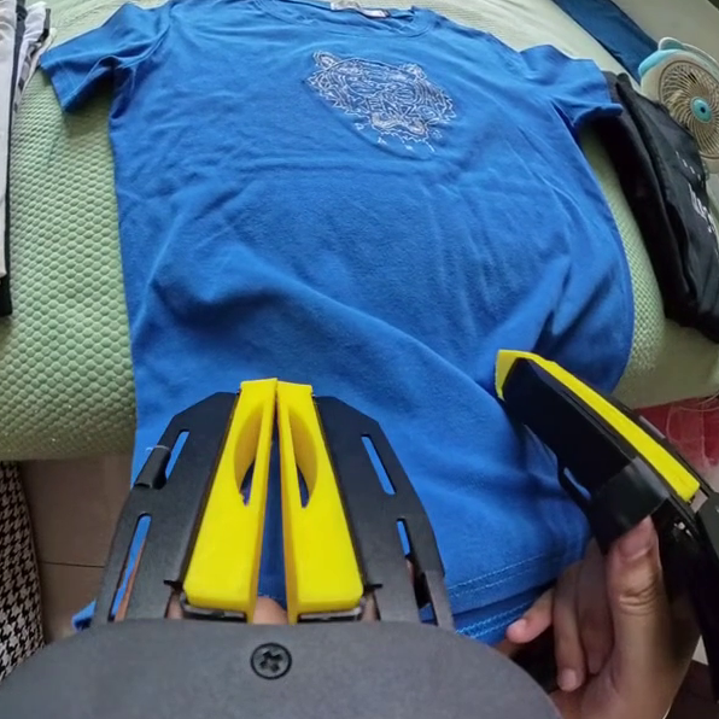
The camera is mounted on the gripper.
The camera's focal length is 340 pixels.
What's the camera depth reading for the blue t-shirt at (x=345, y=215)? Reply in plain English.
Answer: The blue t-shirt at (x=345, y=215) sits about 22.2 cm away.
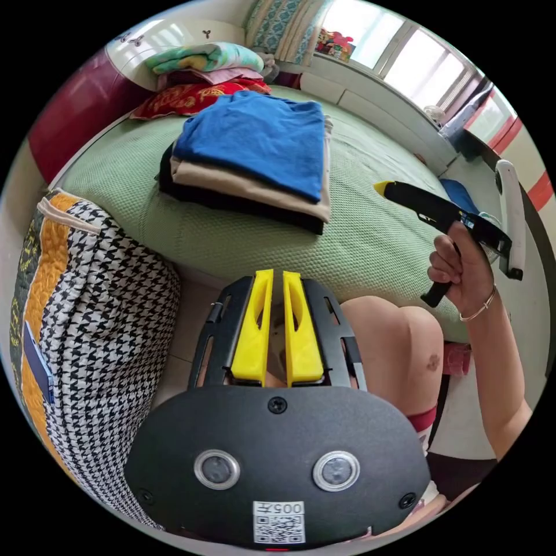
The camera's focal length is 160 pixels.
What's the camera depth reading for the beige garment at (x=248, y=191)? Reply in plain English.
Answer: The beige garment at (x=248, y=191) sits about 22.3 cm away.
